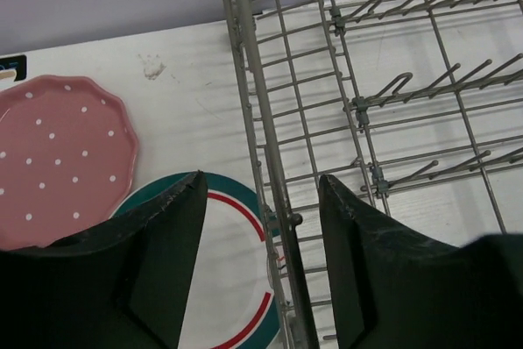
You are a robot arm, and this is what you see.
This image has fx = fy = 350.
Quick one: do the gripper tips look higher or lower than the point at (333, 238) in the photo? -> In the photo, the gripper tips appear higher than the point at (333, 238).
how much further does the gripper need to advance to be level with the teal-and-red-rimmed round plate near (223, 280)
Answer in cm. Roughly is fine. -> The teal-and-red-rimmed round plate near (223, 280): 3 cm.
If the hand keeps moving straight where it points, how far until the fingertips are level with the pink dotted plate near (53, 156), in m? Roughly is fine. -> Approx. 0.14 m.
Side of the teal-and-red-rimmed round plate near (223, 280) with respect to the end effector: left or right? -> Confirmed: left.
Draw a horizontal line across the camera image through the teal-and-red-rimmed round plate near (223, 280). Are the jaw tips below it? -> No.
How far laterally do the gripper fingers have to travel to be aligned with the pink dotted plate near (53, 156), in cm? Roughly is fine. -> 24 cm to the left, roughly.
